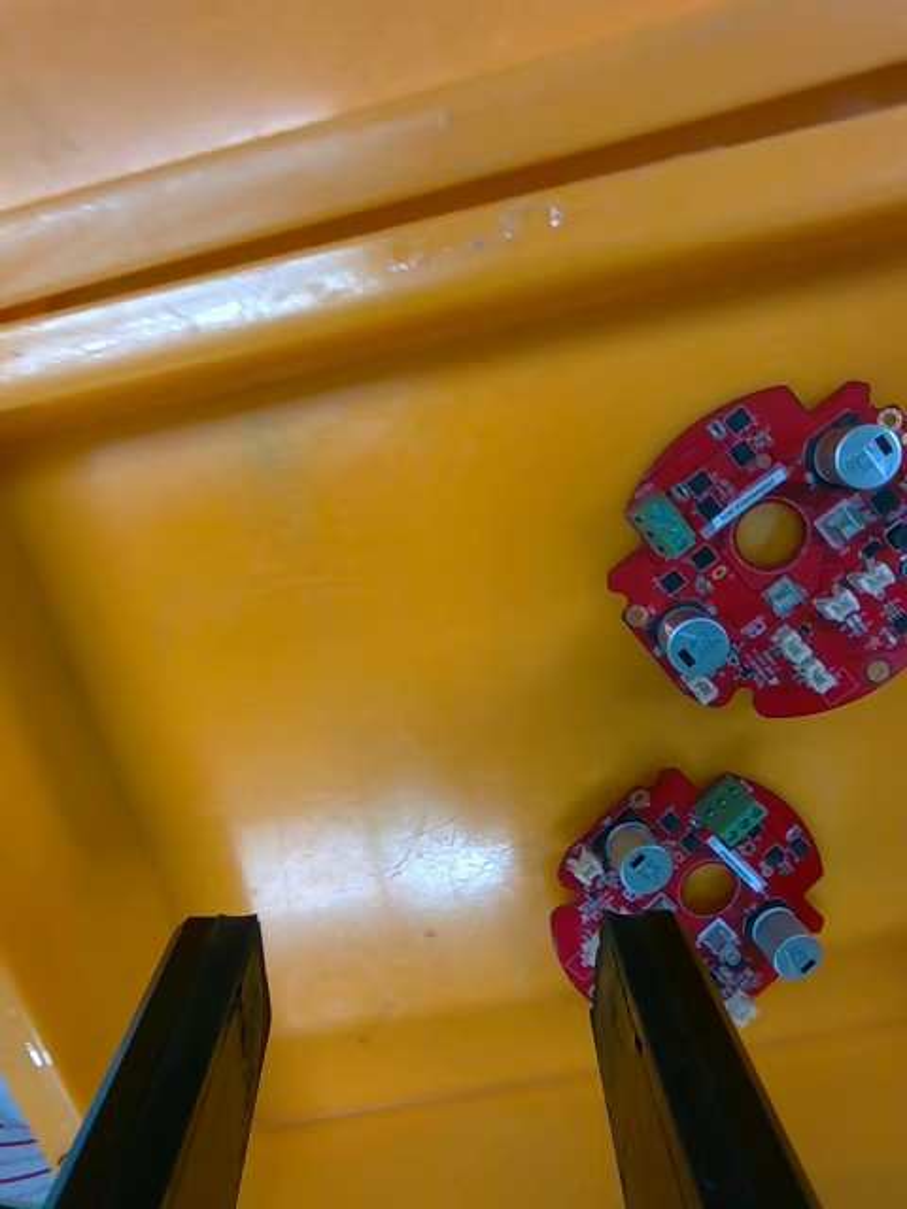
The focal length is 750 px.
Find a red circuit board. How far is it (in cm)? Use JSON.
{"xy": [760, 446], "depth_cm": 19.9}
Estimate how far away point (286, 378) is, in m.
0.198
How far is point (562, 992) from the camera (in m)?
0.262
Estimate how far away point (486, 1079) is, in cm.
27.4
